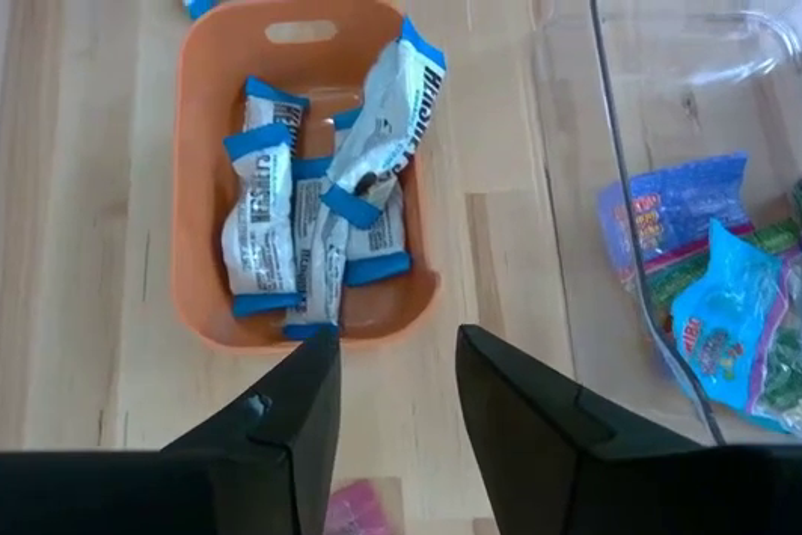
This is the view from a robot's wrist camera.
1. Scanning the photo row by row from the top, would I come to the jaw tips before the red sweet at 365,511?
yes
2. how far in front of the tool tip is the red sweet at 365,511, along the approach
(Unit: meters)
0.071
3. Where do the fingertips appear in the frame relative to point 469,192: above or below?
below
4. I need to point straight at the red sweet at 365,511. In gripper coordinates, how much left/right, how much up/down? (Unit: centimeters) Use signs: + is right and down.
(-1.0, 12.3)
